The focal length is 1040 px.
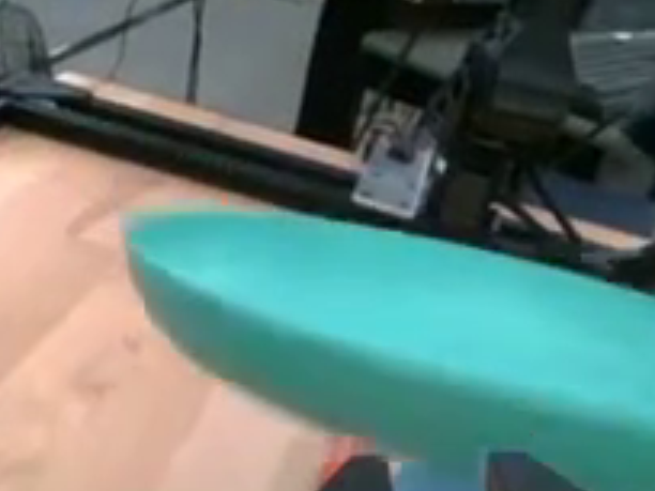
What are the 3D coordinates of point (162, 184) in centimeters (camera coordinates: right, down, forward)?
(-13.0, -4.7, 82.6)

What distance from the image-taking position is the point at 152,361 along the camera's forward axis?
0.582 metres

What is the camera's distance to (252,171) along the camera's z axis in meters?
0.856

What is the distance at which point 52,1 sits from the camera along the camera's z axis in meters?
4.684

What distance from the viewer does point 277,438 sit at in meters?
0.541

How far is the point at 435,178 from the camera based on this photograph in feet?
2.715

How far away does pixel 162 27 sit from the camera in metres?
4.475

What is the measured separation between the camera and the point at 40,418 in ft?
1.662

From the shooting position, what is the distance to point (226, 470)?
1.660 feet

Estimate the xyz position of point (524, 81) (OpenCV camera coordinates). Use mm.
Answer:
(142, -116, 753)

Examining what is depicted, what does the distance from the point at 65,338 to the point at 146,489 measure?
13.6 centimetres

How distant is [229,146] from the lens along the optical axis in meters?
0.904

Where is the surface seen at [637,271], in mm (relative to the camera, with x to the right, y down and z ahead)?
(239, 21, 800)

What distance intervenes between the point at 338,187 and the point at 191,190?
0.399ft
